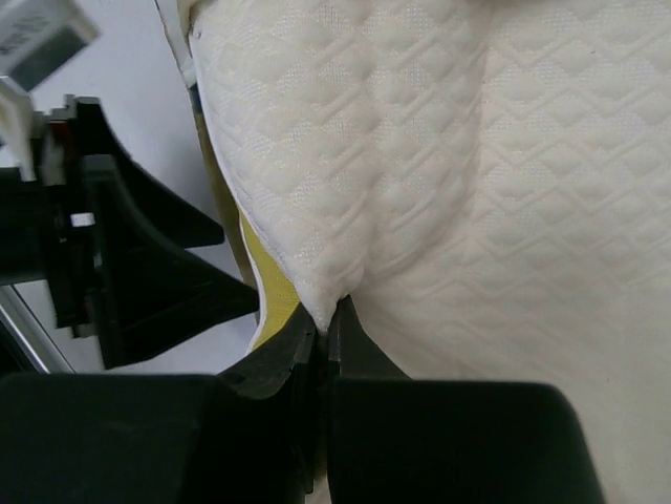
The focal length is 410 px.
**Say how much deeper point [33, 309] sits than point [518, 370]. Answer in centimetres. Number only.**
20.5

